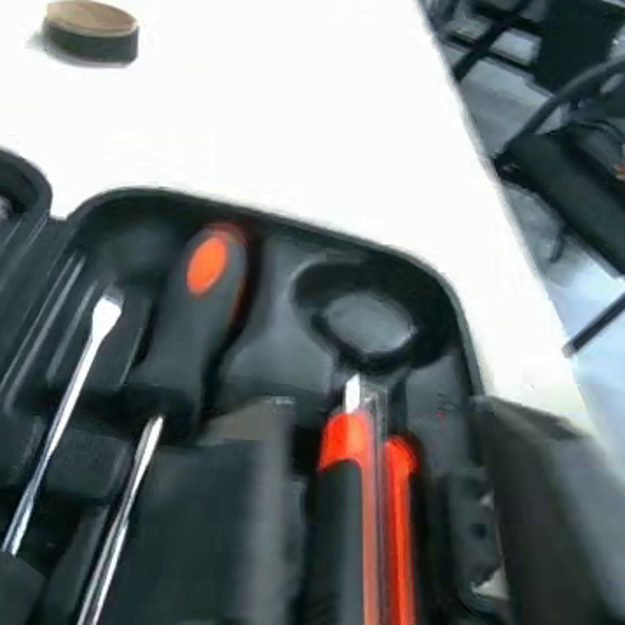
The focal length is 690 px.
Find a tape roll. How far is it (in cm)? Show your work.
Location: (91, 30)
Edges: (42, 28), (136, 34)
Apparent size = √((136 - 42)² + (34 - 28)²) = 94 px
Real size ≈ 4.7 cm
Depth = focal length · real size / apparent size = 690 · 4.7 / 94 = 34.5 cm
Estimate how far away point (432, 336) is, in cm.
22.9
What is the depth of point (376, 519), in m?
0.16
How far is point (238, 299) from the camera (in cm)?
21.2
